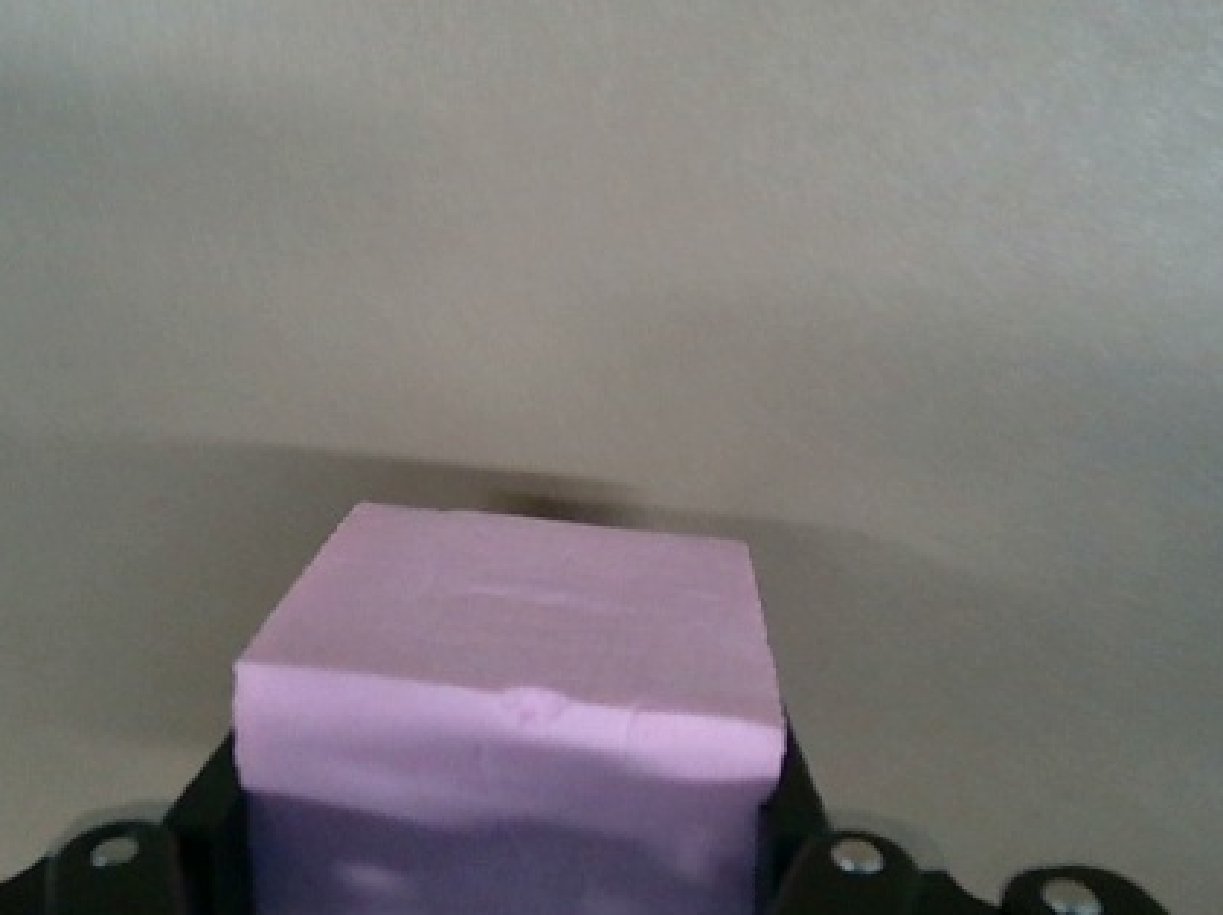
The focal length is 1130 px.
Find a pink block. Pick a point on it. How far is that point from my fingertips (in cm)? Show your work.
Where the fingertips would meet: pixel (519, 780), depth ~ 16.4 cm
Pink block: pixel (512, 736), depth ~ 12.4 cm
Forward = object depth - fingertip depth = 12.4 - 16.4 = -4.0 cm
Right of the fingertips ~ 0.2 cm
Down from the fingertips ~ -2.0 cm
Distance = sqrt(forward**2 + right**2 + down**2) = sqrt((-4.0)**2 + 0.2**2 + (-2.0)**2) = 4.5 cm
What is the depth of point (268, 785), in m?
0.128
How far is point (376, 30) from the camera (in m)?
0.200
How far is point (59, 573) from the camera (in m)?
0.220
